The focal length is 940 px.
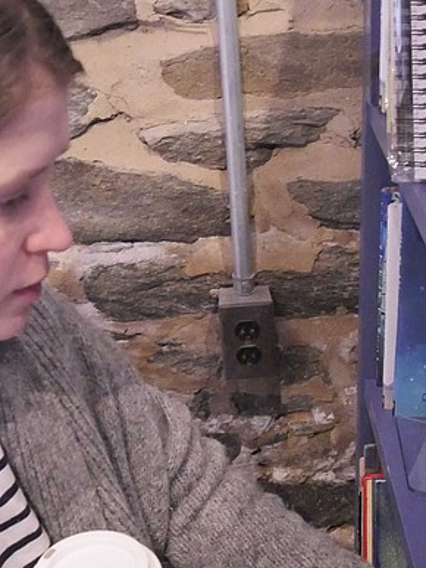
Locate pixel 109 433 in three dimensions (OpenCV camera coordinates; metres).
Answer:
(-0.12, 0.17, 1.07)

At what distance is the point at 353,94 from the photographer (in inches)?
57.2

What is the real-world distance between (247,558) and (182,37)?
29.5 inches

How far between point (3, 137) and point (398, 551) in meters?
0.84

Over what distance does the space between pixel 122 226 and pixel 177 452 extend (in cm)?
53

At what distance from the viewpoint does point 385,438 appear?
1284mm

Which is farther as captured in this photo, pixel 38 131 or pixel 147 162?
pixel 147 162

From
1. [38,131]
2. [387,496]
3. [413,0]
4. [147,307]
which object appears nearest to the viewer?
[38,131]

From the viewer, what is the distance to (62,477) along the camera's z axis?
3.25 ft

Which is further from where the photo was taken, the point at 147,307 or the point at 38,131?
the point at 147,307

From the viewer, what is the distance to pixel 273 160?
4.91ft

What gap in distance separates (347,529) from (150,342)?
0.60 m

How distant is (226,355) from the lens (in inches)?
63.4

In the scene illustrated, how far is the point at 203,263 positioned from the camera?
1580mm

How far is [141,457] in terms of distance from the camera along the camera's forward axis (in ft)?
3.56

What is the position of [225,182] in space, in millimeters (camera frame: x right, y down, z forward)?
(20, -157, 1508)

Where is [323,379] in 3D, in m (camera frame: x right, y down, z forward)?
(0.20, 0.17, 1.70)

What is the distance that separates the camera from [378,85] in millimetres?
1215

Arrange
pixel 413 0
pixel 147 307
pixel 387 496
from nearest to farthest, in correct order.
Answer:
pixel 413 0, pixel 387 496, pixel 147 307

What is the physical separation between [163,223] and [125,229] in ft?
0.20

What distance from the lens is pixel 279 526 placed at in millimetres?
1097

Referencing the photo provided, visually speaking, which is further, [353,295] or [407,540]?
[353,295]

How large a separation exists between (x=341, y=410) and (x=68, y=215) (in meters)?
0.62
